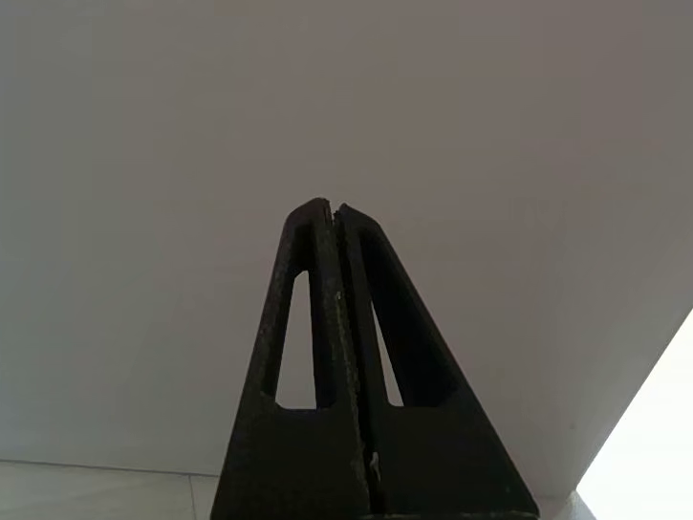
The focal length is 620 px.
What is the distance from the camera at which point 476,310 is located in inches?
25.56

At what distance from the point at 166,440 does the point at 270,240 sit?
1.238ft

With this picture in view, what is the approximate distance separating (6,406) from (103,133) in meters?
0.450

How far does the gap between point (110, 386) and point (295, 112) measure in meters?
0.430

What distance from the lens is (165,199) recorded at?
54.2 centimetres

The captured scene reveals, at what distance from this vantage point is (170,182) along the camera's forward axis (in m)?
0.532

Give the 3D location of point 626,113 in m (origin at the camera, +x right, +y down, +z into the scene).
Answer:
(0.220, -0.116, 0.508)

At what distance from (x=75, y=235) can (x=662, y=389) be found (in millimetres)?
951

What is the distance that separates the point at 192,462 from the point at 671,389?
0.780 meters

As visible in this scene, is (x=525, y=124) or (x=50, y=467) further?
(x=50, y=467)

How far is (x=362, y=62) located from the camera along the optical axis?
46.8 cm

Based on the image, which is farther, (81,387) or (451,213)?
(81,387)

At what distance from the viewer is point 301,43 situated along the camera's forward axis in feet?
1.494

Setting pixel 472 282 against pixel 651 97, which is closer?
pixel 651 97

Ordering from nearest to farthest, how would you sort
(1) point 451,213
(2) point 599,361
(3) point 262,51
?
1. (3) point 262,51
2. (1) point 451,213
3. (2) point 599,361

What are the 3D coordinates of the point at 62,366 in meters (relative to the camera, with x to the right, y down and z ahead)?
(-0.333, 0.126, 0.694)

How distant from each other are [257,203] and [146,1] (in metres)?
0.194

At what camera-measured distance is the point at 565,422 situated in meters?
0.784

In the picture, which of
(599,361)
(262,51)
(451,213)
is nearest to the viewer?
(262,51)

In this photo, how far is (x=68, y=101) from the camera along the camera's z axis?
475 millimetres

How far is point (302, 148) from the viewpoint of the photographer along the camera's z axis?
1.689 ft

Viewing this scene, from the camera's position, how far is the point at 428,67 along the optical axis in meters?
0.473

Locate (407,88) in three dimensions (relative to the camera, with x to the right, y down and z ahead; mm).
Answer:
(47, -133, 484)
